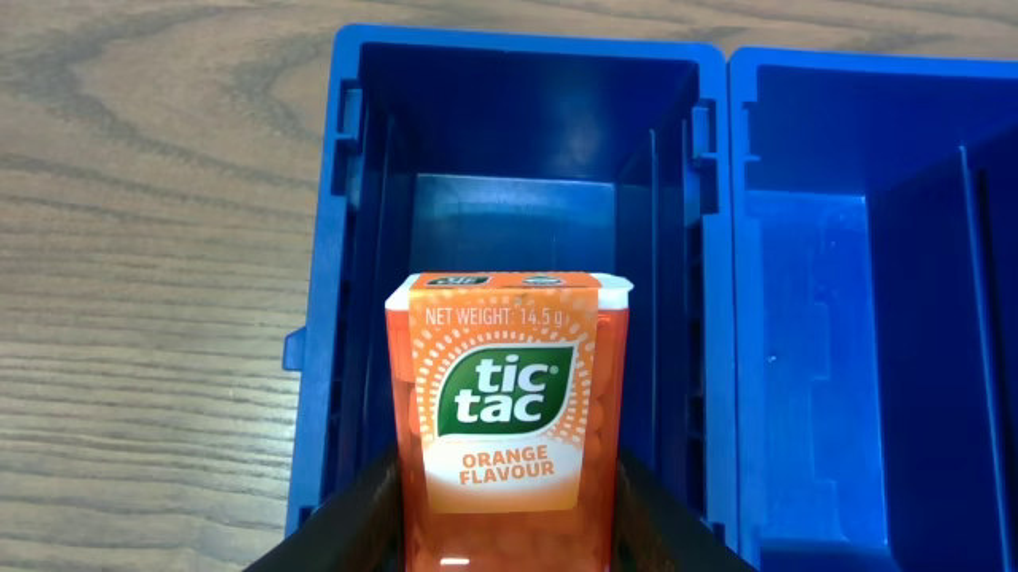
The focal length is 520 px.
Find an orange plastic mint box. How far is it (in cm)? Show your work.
Pixel: (506, 340)
Endpoints: (396, 422), (617, 422)
Apparent size = 617 - 396 = 221 px
Actual size ~ 3.6 cm
Depth = focal length * actual size / apparent size = 520 * 3.6 / 221 = 8.5 cm
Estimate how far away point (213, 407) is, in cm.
19.8
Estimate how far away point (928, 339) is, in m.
0.177
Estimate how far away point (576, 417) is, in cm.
8.3
